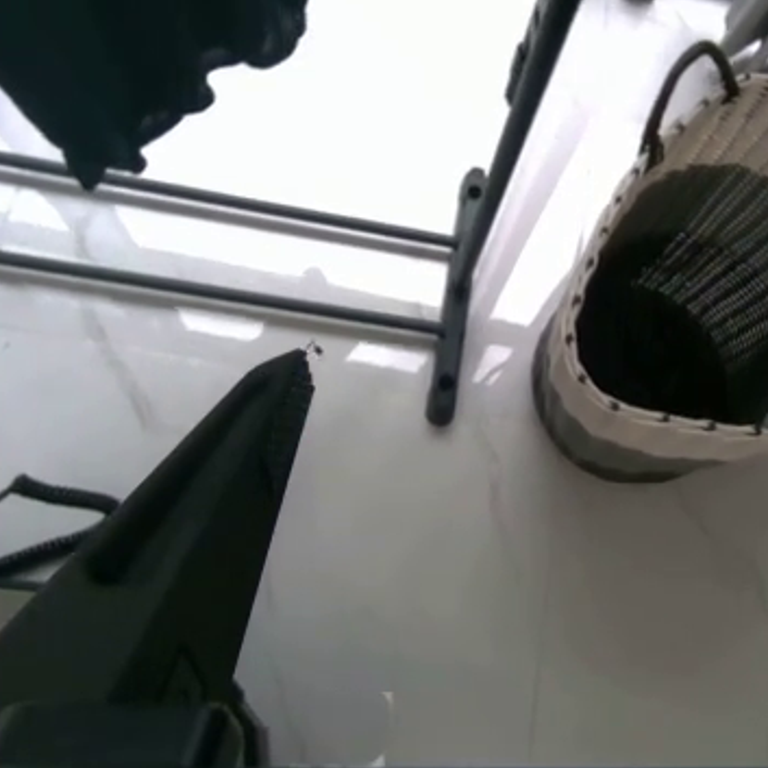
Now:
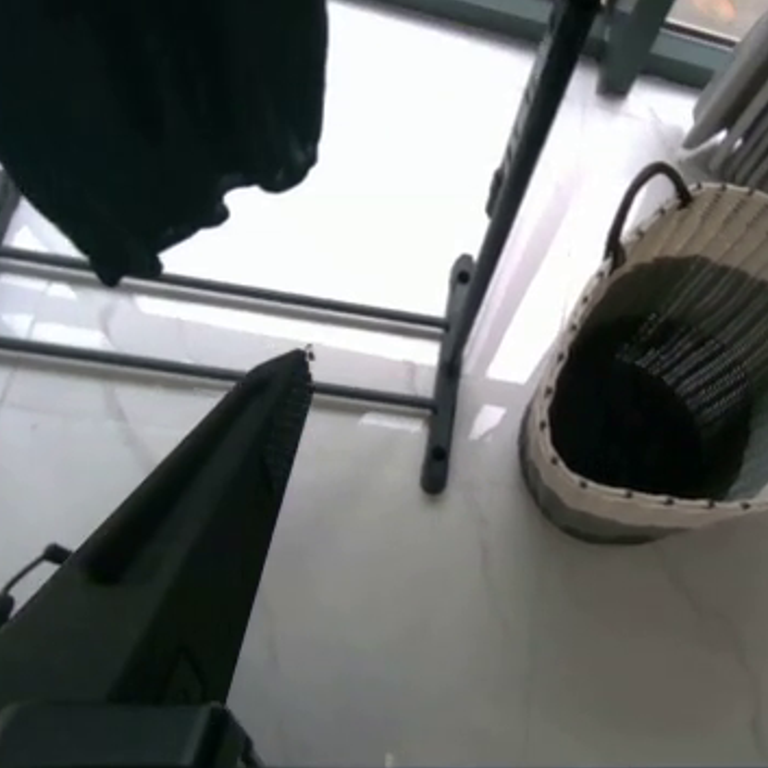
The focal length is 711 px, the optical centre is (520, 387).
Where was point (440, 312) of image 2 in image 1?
[448, 229]
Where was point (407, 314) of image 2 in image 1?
[413, 231]
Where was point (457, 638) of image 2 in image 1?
[465, 578]
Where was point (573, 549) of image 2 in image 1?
[588, 487]
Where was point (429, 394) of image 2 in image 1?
[436, 318]
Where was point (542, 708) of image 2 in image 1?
[554, 651]
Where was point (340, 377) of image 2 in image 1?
[340, 297]
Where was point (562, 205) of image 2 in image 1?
[581, 118]
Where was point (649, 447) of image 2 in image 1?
[671, 380]
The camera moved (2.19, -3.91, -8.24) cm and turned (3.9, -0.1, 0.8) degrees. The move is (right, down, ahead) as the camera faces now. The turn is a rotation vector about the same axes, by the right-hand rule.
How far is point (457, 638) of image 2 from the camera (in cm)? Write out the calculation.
Same point in image 1: (465, 578)
Lens distortion: small
With the camera's turn undone = (465, 578) rotated by (-3.9, 0.1, -0.8) degrees = (468, 632)
Shift in x = 468 − 457 = 11 px
Pixels from centre = 468 − 520 = -52 px
Depth = (focal length × move right − pixels from centre × move ahead) / shift = (711 × 2.19 − (-52) × (-8.24)) / 11 = (1557.09 − 428.48) / 11 = 1128.61 / 11 = 102.6 cm
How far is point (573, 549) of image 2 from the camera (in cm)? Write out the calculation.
Same point in image 1: (588, 487)
Lens distortion: small
With the camera's turn undone = (588, 487) rotated by (-3.9, 0.1, -0.8) degrees = (592, 536)
Shift in x = 592 − 573 = 19 px
Pixels from centre = 592 − 520 = 72 px
Depth = (focal length × move right − pixels from centre × move ahead) / shift = (711 × 2.19 − 72 × (-8.24)) / 19 = (1557.09 − (-593.28)) / 19 = 2150.37 / 19 = 113.2 cm
